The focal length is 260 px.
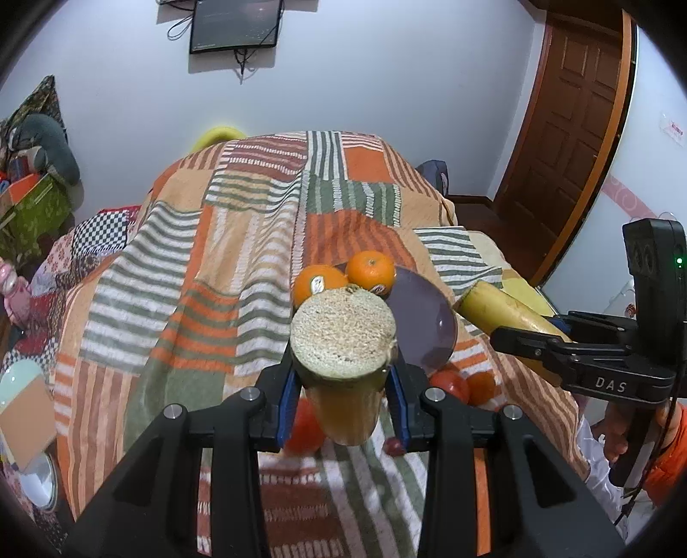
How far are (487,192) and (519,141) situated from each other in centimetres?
57.7

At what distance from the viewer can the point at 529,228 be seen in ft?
5.610

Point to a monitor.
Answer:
(236,23)

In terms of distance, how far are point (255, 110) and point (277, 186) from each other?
2.860 ft

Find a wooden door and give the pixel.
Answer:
(571, 128)

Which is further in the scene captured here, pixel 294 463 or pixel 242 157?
pixel 242 157

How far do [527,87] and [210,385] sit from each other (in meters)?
2.479

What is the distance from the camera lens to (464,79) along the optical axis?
120.9 cm

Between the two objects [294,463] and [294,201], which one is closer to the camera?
[294,463]

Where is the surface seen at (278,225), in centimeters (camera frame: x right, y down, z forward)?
(-9.9, -7.7, 38.0)

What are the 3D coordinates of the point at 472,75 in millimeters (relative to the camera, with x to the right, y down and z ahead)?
(838, -1315, 1194)

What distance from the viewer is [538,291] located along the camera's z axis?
1.164 meters

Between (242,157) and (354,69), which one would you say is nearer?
(242,157)

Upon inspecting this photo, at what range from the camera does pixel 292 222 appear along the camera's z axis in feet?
1.320

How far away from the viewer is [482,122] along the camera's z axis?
58.54 inches

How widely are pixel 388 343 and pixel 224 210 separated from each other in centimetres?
42.4

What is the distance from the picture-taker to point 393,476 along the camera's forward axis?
17.3cm

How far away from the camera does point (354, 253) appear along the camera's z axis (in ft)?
1.306

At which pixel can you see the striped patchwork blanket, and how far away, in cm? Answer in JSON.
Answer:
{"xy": [214, 279], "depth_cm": 30.9}

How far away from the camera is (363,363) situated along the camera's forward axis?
8.1cm

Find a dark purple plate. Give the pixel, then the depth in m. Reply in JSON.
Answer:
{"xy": [424, 326], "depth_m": 0.305}
